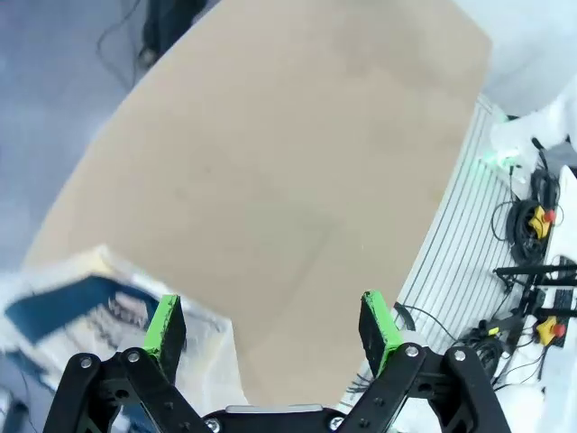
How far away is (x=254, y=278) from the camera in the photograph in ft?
1.681

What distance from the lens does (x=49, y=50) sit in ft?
3.283

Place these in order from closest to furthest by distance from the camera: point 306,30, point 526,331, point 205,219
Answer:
point 205,219 → point 306,30 → point 526,331

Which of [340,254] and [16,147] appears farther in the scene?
[16,147]

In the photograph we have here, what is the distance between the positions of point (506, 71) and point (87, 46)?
199.8cm

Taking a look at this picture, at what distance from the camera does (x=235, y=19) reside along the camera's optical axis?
1.771ft

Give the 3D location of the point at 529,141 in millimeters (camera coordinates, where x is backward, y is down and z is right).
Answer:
(-733, -228, 690)

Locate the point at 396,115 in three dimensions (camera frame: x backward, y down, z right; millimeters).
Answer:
(-610, -211, 217)

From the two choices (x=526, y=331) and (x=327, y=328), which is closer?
(x=327, y=328)

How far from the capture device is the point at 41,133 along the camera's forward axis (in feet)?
3.243

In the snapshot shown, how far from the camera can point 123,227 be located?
0.467 meters

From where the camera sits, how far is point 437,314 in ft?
2.602

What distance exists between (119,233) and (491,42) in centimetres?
106.8

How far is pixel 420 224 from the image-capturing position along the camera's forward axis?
23.77 inches

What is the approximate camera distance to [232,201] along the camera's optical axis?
51.5 cm

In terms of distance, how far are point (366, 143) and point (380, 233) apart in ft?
0.549

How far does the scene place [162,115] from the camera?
1.626 ft

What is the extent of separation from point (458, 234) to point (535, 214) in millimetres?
350

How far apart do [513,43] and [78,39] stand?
1987mm

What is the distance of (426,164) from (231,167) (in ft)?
1.280

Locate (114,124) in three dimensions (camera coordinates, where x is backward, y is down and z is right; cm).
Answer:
(-47.3, -16.1, -28.9)

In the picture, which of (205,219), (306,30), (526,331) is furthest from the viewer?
(526,331)

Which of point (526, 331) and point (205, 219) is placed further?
point (526, 331)
